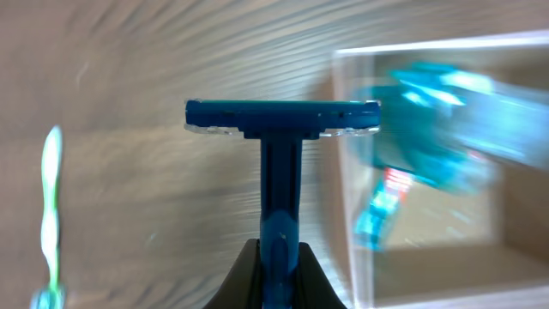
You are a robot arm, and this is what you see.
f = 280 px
Between the surface at 26,205 and the surface at 166,228, how far is it?

Best guess: 142 mm.

I want to know how far the surface at 133,261 is from the camera.

287 mm, roughly.

distance from the surface at 484,180 to the surface at 139,125?

It's about 361 mm.

From where this photo was taken, how far away is the surface at 534,259?

254 mm from the camera.

What distance separates the surface at 139,125 from the camera?

Estimated at 276 mm.

Determine the distance from the surface at 534,259 to the surface at 177,61.

Best guess: 384 mm.

What distance separates the surface at 177,61 from the camera?

272 mm.

